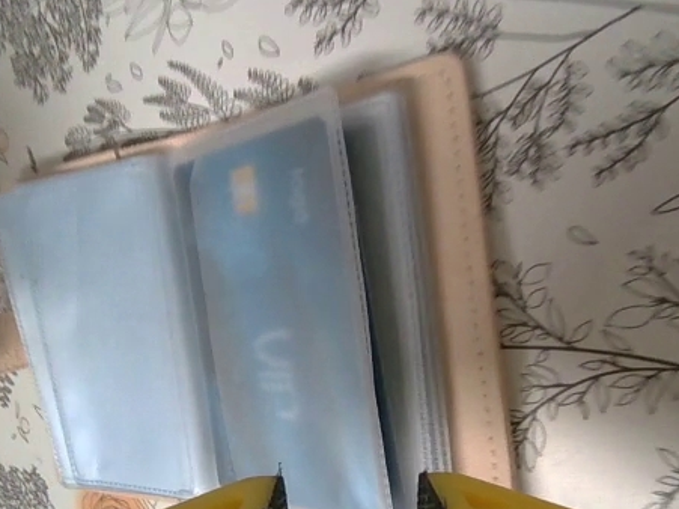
Locate the blue card and estimate the distance from the camera (centimetres).
(276, 307), 14.0 centimetres
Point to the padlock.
I can't find the padlock in this picture.
Camera distance of pixel (304, 0)?
~14.1 centimetres
Which is farther away in this picture, pixel (420, 243) or pixel (127, 390)?
pixel (127, 390)
